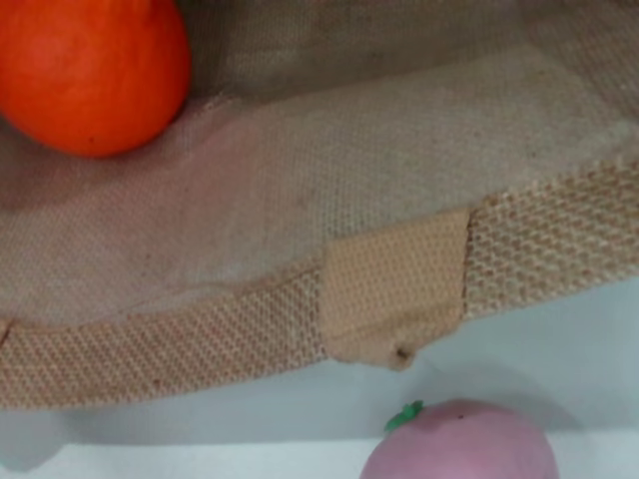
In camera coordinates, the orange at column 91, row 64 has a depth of 21 cm.
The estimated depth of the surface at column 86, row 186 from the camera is 24 cm.
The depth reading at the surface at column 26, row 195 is 24 cm.
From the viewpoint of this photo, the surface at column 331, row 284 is 15 cm away.
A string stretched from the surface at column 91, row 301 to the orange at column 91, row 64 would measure 8 cm.
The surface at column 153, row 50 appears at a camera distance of 23 cm.
